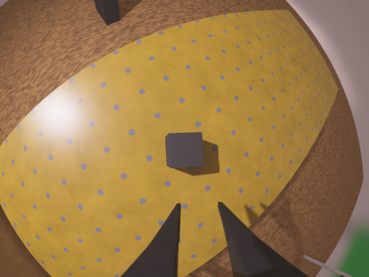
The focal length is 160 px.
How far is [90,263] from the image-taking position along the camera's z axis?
226 mm

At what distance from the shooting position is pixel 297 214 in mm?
1529

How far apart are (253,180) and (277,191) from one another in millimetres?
99

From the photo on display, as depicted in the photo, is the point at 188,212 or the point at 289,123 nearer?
the point at 188,212

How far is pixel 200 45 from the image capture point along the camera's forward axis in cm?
33.9

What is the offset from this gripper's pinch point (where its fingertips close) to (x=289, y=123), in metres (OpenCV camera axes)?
(0.291, -0.094, 0.269)

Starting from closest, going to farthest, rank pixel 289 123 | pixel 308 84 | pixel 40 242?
pixel 40 242
pixel 289 123
pixel 308 84

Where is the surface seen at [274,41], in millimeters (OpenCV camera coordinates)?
(320, -343, 419)

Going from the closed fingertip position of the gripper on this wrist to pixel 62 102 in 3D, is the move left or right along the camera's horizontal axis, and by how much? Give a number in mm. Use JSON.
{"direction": "left", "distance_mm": 266}

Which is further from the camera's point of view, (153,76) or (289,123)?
(289,123)

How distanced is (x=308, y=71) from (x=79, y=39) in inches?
73.17

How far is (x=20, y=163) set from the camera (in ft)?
0.692

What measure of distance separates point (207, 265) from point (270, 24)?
1.881 m

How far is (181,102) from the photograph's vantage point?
312 millimetres

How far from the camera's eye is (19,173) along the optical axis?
207mm

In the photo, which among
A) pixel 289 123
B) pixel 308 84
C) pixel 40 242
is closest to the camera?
pixel 40 242

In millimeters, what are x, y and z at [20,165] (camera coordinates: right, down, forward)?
(-370, 59, 210)

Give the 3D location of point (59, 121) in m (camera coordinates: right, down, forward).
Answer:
(-0.256, -0.035, 0.247)

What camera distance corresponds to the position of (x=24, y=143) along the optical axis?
0.218 m

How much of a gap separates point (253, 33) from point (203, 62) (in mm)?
248

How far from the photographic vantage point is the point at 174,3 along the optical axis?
55.76 inches

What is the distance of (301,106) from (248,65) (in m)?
0.235

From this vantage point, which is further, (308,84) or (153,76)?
(308,84)

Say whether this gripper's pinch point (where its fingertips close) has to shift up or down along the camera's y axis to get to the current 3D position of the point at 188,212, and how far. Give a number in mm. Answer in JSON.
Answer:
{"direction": "down", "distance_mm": 98}

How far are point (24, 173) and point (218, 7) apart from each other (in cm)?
243.1

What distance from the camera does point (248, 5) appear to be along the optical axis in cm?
174.7

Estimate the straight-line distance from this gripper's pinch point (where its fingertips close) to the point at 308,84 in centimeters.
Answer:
62.3
